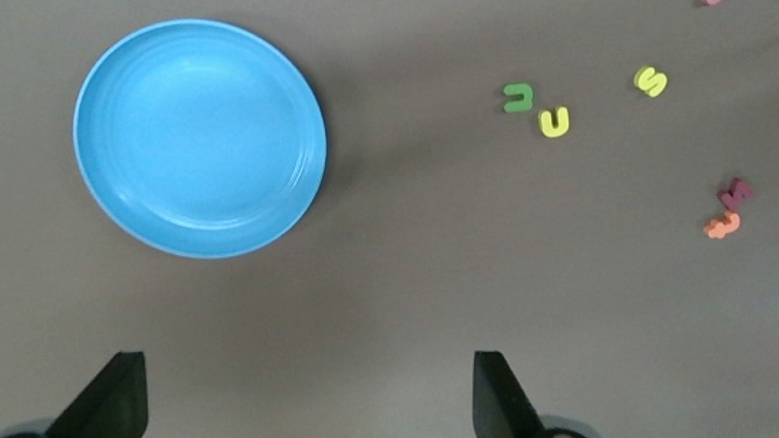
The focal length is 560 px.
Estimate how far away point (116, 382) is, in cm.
13.1
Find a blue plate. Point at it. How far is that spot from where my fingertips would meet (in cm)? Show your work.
Where the fingertips would meet: pixel (311, 363), depth ~ 16.4 cm
Blue plate: pixel (201, 133), depth ~ 45.5 cm
Ahead = object depth - fingertip depth = 45.5 - 16.4 = 29.1 cm
Right of the fingertips ~ -10.9 cm
Down from the fingertips ~ -7.9 cm
Total distance = sqrt(ahead**2 + right**2 + down**2) = sqrt(29.1**2 + (-10.9)**2 + (-7.9)**2) = 32.1 cm
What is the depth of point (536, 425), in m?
0.115
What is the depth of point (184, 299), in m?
0.507
